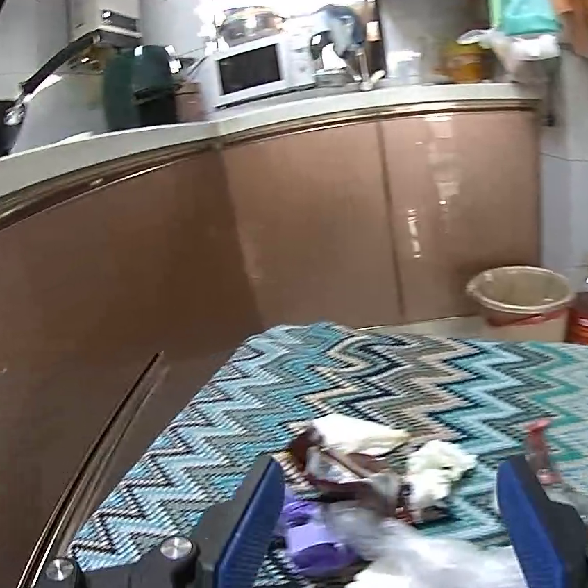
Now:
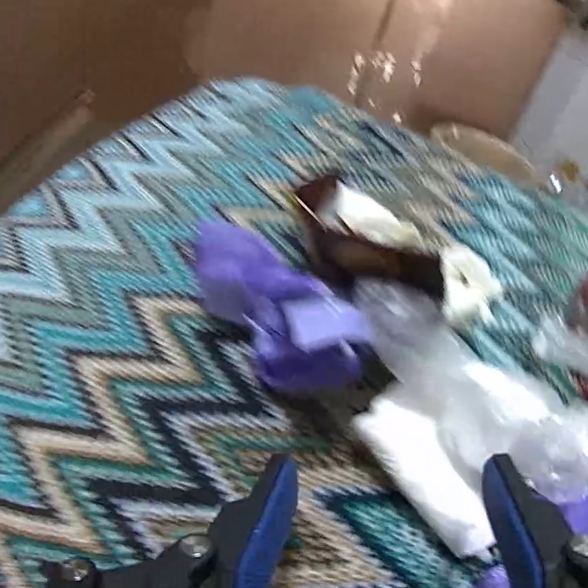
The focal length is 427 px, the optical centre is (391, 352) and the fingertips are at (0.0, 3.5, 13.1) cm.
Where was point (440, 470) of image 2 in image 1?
out of view
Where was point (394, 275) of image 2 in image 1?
[348, 497]
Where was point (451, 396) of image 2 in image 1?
[403, 562]
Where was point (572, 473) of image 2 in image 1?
out of view
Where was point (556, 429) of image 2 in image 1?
[466, 571]
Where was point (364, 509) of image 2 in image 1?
out of view
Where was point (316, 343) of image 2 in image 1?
[308, 548]
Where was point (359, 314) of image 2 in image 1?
[328, 528]
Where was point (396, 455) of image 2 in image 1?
out of view
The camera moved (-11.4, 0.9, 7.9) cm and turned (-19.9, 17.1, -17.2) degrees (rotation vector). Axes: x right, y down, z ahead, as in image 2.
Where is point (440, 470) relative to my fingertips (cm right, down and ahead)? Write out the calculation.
In image 1: out of view, so can't triangulate
Depth by eye ≈ 15.8 cm
Right of the camera ≈ 1.9 cm
Down from the camera ≈ 4.5 cm
Offset = (right, down, depth) - fingertips = (1.9, 4.5, 15.8) - (0.0, 3.5, 13.1) = (1.9, 1.0, 2.7) cm
Between the fingers? no
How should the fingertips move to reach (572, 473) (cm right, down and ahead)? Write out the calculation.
In image 1: out of view, so can't triangulate
Depth by eye ≈ 15.0 cm
Right of the camera ≈ 7.0 cm
Down from the camera ≈ 4.7 cm
Offset = (right, down, depth) - fingertips = (7.0, 4.7, 15.0) - (0.0, 3.5, 13.1) = (7.0, 1.2, 1.9) cm
Between the fingers? no
